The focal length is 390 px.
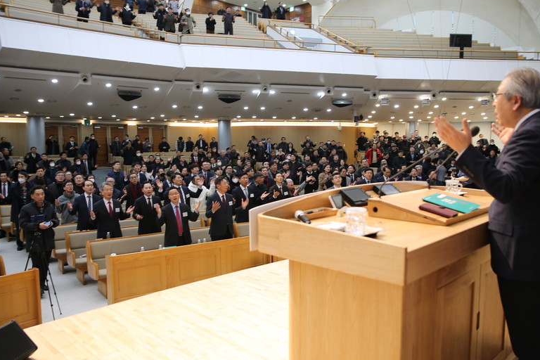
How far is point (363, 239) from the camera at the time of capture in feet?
4.11

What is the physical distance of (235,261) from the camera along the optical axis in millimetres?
5220

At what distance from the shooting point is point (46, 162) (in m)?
11.2

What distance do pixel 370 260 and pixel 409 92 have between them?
15.2 meters

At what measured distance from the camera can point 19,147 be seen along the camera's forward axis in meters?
20.0

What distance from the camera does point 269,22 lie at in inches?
589

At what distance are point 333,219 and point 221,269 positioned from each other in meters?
3.63

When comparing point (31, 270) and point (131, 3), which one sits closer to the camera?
point (31, 270)

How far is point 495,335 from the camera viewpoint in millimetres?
1991

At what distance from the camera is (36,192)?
521 cm

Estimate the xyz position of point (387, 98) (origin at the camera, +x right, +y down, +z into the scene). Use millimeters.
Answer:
(4709, -3288, 15529)

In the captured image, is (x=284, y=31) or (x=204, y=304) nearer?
(x=204, y=304)

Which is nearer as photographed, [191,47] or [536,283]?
[536,283]

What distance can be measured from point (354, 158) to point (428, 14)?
8.23m

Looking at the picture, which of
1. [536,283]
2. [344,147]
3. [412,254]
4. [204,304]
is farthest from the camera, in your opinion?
[344,147]

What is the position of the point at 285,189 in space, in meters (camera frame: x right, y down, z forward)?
(0.29, 0.18, 7.28)

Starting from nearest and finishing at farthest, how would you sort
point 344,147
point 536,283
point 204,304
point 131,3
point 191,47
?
point 536,283 < point 204,304 < point 191,47 < point 131,3 < point 344,147

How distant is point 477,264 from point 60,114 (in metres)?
18.1

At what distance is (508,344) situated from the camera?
212cm

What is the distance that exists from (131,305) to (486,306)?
3.00 metres

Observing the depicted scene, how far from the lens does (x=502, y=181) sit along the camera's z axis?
129 centimetres

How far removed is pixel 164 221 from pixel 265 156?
10.4 metres

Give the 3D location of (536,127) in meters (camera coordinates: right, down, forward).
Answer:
(0.96, -0.19, 1.37)
